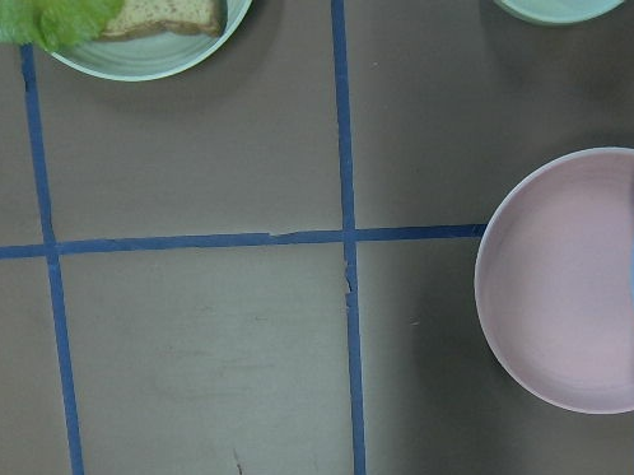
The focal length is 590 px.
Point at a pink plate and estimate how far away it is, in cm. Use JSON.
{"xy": [562, 327], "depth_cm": 47.4}
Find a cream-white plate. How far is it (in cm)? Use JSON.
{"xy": [159, 56], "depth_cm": 44.0}
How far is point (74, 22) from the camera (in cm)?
41.3
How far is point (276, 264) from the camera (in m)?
0.474
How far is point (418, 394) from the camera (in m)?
0.491
